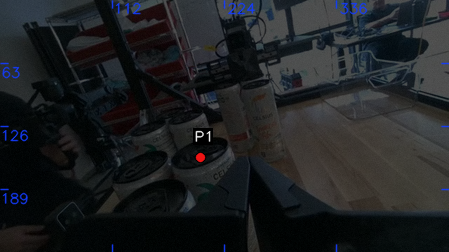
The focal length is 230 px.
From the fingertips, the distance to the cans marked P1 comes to 9.6 centimeters.
